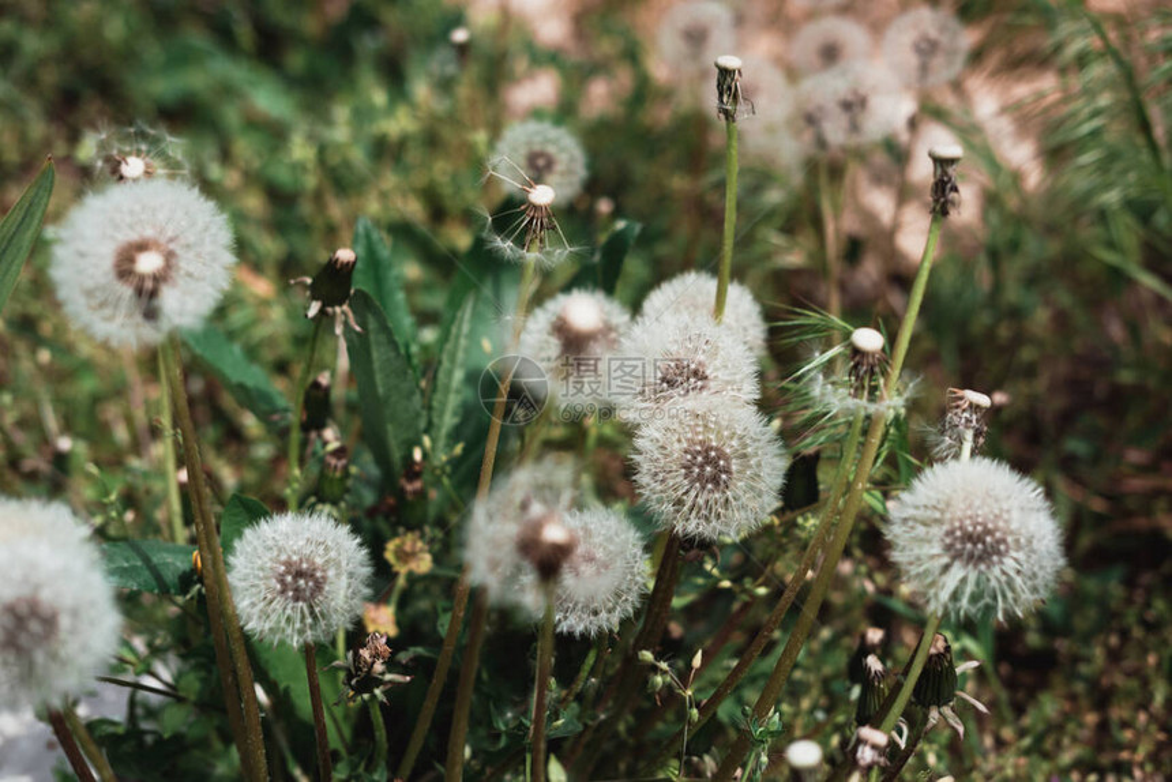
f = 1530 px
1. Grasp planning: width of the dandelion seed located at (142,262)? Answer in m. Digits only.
0.04
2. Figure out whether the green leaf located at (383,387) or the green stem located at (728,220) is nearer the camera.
green stem
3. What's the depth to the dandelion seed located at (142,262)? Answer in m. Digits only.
0.37
